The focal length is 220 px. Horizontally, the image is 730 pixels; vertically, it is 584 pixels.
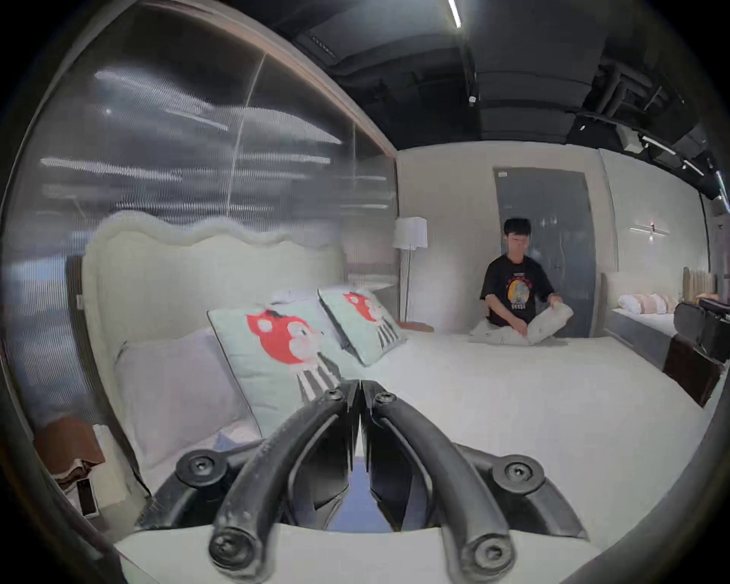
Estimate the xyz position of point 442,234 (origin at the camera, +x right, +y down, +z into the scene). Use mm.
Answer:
(1024, -757, 2688)

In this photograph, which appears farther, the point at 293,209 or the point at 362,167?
the point at 362,167

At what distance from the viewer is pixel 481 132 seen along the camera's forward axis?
209.6cm

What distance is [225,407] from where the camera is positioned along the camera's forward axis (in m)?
0.448

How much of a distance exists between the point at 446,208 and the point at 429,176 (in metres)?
0.538

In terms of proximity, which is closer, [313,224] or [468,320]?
[313,224]

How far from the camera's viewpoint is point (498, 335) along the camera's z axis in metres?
1.026

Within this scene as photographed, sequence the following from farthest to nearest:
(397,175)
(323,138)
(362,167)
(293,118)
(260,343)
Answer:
(397,175) → (362,167) → (323,138) → (293,118) → (260,343)

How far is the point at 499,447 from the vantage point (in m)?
0.353

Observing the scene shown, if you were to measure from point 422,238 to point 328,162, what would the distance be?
1.202 meters

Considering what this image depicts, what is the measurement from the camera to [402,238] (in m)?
2.155

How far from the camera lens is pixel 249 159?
886mm

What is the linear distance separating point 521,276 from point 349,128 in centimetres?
202.2

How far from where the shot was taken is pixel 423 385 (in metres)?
0.696

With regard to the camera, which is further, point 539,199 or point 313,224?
point 539,199

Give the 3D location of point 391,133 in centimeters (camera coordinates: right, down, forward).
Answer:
(41.9, -256.4, 287.1)

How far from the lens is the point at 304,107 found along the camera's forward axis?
119.5 centimetres

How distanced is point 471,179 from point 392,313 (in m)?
2.091

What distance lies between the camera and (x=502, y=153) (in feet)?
7.079

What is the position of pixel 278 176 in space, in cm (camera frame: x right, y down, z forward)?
(-50.5, -66.7, 107.1)

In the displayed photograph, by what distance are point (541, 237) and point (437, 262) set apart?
4.856 feet

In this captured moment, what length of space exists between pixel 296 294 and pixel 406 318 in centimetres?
217.0

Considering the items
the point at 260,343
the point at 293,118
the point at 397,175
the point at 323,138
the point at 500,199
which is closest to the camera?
the point at 260,343
